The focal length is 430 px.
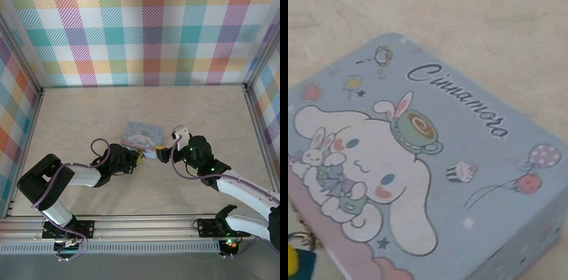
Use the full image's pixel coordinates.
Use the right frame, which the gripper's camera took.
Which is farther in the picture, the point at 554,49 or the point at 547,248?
the point at 554,49

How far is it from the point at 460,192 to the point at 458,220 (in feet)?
0.052

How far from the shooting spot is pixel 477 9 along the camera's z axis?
0.449 m

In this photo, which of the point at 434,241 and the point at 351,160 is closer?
the point at 434,241

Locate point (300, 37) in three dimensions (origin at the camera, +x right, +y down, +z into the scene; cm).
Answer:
(-13.6, -10.9, 45.3)

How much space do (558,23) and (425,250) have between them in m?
0.304

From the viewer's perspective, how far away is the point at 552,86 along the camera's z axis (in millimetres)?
365

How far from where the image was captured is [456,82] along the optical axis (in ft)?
0.885

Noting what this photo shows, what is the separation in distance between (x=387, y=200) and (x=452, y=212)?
1.33 inches

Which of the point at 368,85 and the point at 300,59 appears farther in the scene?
the point at 300,59

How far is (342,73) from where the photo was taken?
28.8 centimetres

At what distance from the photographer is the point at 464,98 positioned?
0.852 ft

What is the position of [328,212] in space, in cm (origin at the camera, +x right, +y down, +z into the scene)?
(-5.1, 3.7, 21.9)

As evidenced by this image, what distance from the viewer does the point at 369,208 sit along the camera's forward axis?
0.218 meters

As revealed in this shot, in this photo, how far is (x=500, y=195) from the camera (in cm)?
21.4

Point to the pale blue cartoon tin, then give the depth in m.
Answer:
(435, 146), 0.239 m

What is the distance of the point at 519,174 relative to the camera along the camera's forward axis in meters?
0.221

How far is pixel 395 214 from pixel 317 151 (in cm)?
6.4

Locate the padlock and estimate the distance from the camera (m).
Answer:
(299, 273), 0.225 m
